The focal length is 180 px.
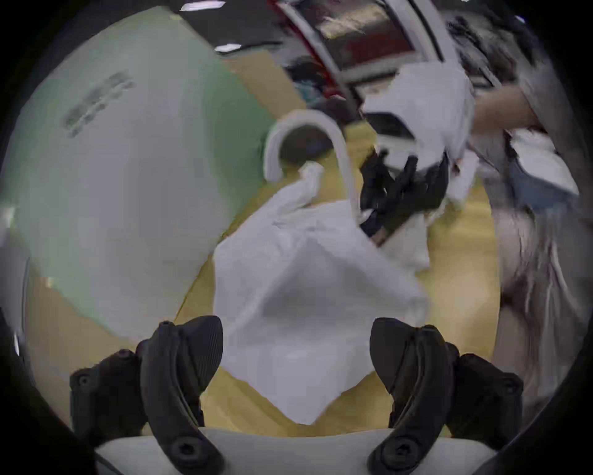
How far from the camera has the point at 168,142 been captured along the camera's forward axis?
0.451 meters

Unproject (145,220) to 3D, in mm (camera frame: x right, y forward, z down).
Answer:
(-493, 435, -57)

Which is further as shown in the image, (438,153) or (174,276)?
(174,276)

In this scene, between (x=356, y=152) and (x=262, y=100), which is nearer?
(x=356, y=152)

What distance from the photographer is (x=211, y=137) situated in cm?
56.1

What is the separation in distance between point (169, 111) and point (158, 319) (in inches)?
30.09

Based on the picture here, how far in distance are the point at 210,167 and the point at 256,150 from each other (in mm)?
232

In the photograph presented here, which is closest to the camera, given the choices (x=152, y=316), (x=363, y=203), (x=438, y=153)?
(x=438, y=153)

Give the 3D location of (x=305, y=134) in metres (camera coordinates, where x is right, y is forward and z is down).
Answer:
(0.029, 0.532, -0.355)

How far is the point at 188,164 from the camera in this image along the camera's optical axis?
0.519 m

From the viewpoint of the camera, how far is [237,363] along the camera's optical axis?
0.266 m

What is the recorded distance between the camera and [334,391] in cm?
17.6

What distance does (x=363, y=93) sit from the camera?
931 millimetres

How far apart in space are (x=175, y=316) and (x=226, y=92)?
0.944 meters

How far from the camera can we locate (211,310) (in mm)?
430

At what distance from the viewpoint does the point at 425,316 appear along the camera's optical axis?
173 millimetres

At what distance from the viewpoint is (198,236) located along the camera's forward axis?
22.58 inches

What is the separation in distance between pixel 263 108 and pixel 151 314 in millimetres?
998

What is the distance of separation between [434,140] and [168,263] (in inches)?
27.64

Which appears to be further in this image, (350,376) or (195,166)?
(195,166)

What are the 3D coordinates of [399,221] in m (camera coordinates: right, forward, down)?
(0.094, 0.144, -0.015)

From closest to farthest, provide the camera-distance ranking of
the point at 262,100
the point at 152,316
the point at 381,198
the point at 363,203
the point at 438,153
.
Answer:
the point at 438,153 → the point at 381,198 → the point at 363,203 → the point at 152,316 → the point at 262,100

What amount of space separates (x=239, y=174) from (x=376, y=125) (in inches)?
24.73
